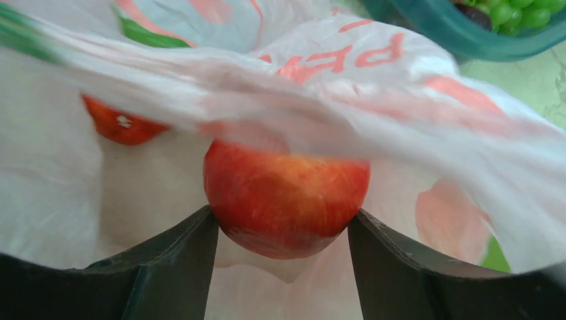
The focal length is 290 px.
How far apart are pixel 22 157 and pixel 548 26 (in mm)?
402

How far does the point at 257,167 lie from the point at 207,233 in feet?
0.123

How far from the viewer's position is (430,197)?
0.834 feet

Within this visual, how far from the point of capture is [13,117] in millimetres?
203

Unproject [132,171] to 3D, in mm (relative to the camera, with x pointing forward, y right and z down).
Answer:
(213, -115, 6)

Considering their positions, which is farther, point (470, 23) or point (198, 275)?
point (470, 23)

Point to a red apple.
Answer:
(287, 193)

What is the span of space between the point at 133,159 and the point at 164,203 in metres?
0.040

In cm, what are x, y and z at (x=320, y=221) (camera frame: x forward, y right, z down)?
(10.7, 1.2, 2.1)

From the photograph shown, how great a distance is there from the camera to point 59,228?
0.647ft

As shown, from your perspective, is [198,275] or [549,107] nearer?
[198,275]

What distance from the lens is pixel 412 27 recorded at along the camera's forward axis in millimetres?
221

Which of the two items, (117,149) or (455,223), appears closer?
(117,149)

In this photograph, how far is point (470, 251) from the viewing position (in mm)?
249

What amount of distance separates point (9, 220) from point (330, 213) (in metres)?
0.220

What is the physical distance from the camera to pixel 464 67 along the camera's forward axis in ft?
0.973

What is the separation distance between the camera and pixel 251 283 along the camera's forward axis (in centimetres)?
21.8

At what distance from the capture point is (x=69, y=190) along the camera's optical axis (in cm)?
20.2
